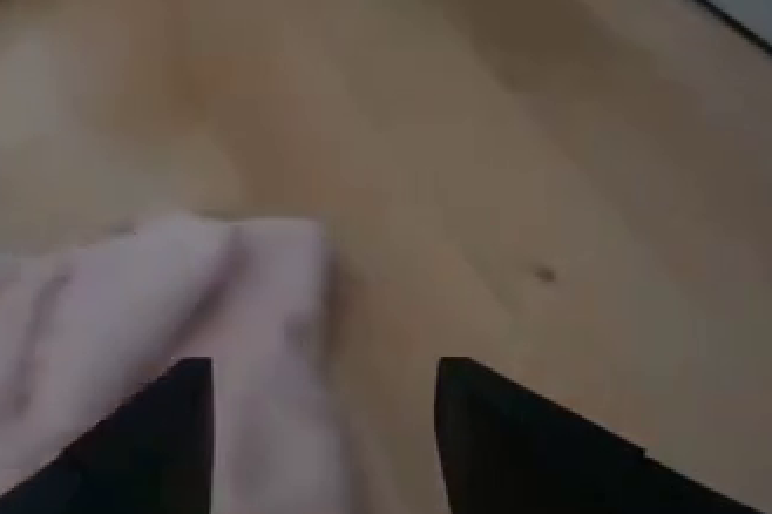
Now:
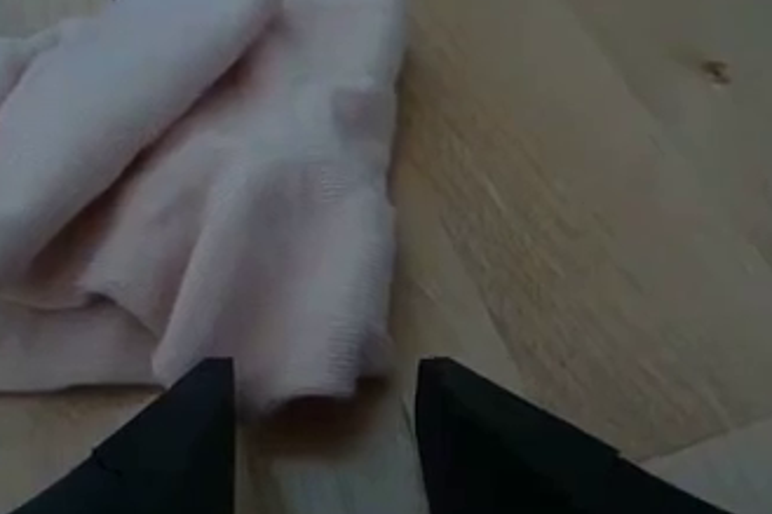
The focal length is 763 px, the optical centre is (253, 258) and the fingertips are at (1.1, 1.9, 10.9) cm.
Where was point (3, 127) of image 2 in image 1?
[41, 355]
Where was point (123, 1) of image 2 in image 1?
[119, 246]
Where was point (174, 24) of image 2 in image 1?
[159, 274]
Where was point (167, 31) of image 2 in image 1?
[155, 280]
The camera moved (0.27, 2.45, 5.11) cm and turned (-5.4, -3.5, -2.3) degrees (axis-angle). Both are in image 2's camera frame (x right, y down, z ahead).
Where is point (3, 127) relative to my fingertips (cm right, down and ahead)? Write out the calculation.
Match in image 1: (41, 355)
Lens distortion: small
With the camera's turn undone = (41, 355) rotated by (5.4, 3.5, 2.3) degrees = (90, 274)
Disparity in y = 274 − 127 = 147 px
Pixels from centre = 274 − 258 = 16 px
Depth = (focal length × move down − pixels from centre × move ahead) ÷ disparity = (763 × 2.45 − 16 × 5.11) ÷ 147 = (1869.35 − 81.76) ÷ 147 = 1787.59 ÷ 147 = 12.2 cm
Right of the camera = (x − centre x) × depth ÷ focal length = (3 − 253) × 12.2 ÷ 763 = -4.0 cm
Down from the camera = (y − centre y) × depth ÷ focal length = (127 − 258) × 12.2 ÷ 763 = -2.1 cm
Offset = (right, down, depth) − fingertips = (-4.0, -2.1, 12.2) − (1.1, 1.9, 10.9) = (-5.1, -4.0, 1.3) cm
Between the fingers? no
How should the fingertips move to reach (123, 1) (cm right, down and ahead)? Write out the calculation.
Match in image 1: (119, 246)
Lens distortion: small
With the camera's turn undone = (119, 246) rotated by (5.4, 3.5, 2.3) degrees = (168, 170)
Disparity in y = 170 − 1 = 169 px
Pixels from centre = 170 − 258 = -88 px
Depth = (focal length × move down − pixels from centre × move ahead) ÷ disparity = (763 × 2.45 − (-88) × 5.11) ÷ 169 = (1869.35 − (-449.68)) ÷ 169 = 2319.03 ÷ 169 = 13.7 cm
Right of the camera = (x − centre x) × depth ÷ focal length = (123 − 253) × 13.7 ÷ 763 = -2.3 cm
Down from the camera = (y − centre y) × depth ÷ focal length = (1 − 258) × 13.7 ÷ 763 = -4.6 cm
Offset = (right, down, depth) − fingertips = (-2.3, -4.6, 13.7) − (1.1, 1.9, 10.9) = (-3.4, -6.5, 2.8) cm
Between the fingers? no
